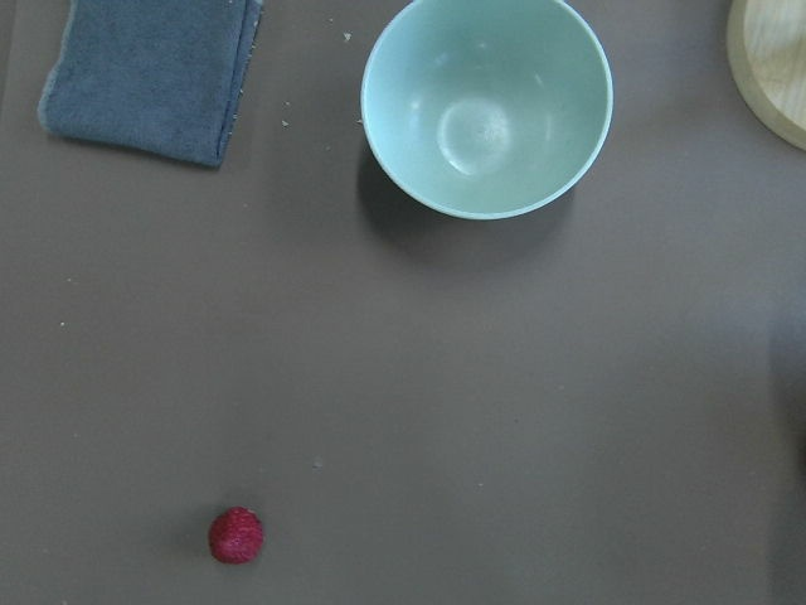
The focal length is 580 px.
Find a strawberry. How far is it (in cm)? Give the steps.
Pixel: (236, 530)
Edge pixels: (208, 535), (262, 535)
Apparent span = 262 − 208 = 54 px
True span ≈ 3.1 cm
Distance = focal length × true span ÷ apparent span = 580 × 3.1 ÷ 54 = 33.3 cm
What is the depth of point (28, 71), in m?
0.396
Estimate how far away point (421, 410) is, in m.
0.358
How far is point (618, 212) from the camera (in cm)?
35.9
